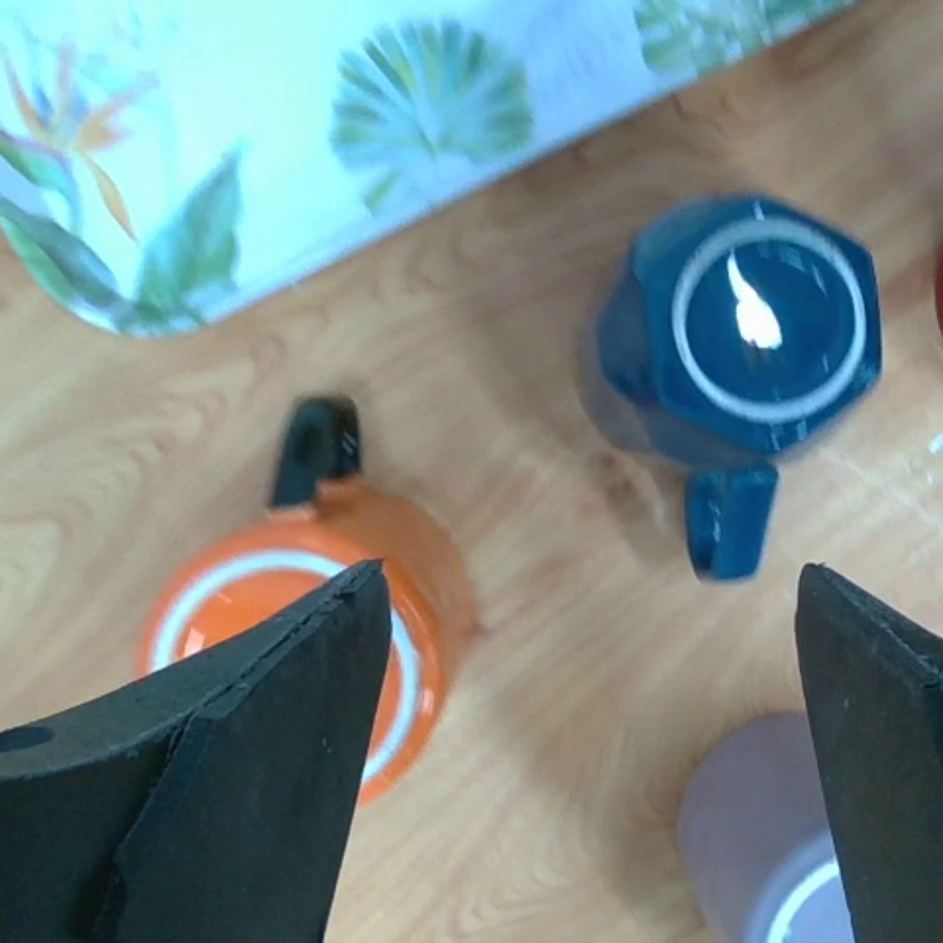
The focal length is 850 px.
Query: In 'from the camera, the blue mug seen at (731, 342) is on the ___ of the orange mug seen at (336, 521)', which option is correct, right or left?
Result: Right
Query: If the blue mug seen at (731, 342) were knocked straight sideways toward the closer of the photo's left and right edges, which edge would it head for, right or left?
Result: Right
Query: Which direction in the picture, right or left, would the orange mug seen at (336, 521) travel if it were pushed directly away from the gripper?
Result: Left
